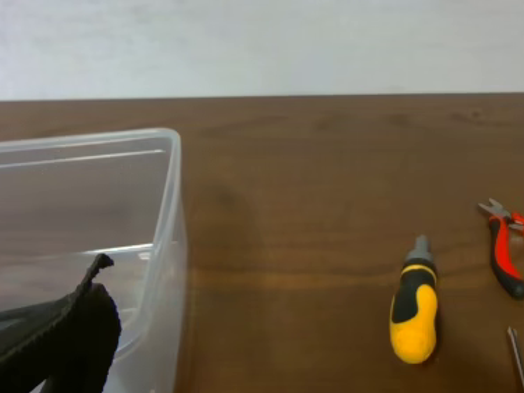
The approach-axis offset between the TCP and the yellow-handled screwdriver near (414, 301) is 14.0cm.
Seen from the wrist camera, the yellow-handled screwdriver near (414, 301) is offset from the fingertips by 5.1cm to the right.
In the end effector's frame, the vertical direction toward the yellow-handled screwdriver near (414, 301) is down.
